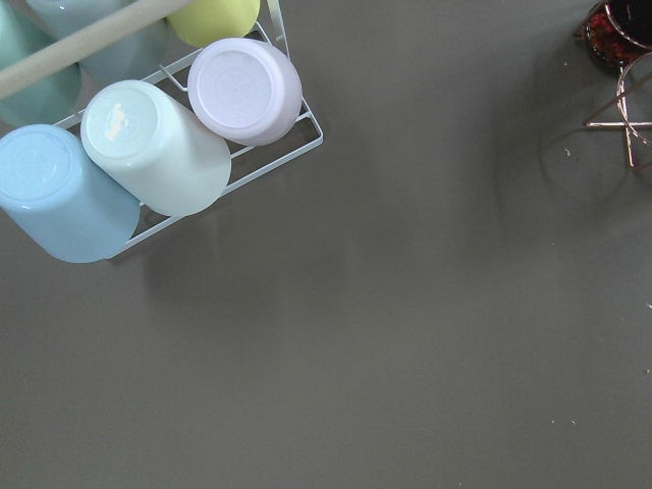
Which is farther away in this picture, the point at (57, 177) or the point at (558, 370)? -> point at (558, 370)
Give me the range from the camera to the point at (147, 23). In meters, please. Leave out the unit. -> 0.273
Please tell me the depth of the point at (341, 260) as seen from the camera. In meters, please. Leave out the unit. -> 0.426
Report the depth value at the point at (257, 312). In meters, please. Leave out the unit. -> 0.421
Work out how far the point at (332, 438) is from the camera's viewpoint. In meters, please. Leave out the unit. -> 0.408
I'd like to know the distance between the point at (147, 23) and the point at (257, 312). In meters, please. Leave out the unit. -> 0.242
